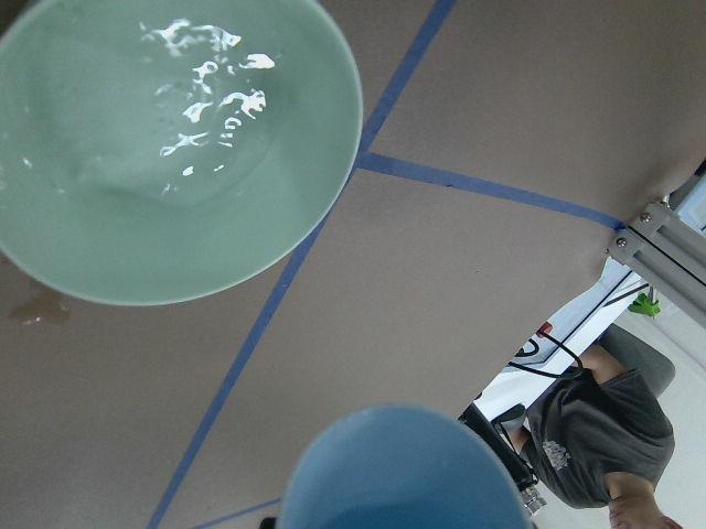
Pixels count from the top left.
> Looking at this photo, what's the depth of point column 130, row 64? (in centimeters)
Close to 17.2 centimeters.
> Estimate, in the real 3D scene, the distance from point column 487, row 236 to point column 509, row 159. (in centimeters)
I get 6.8 centimeters.
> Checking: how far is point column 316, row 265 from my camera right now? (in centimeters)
Somewhere near 29.3 centimeters.
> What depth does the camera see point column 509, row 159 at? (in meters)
Point column 509, row 159 sits about 0.352 meters away.
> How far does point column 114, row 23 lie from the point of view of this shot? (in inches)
It's roughly 6.4 inches from the lens.
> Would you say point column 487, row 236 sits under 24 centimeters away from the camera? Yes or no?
no
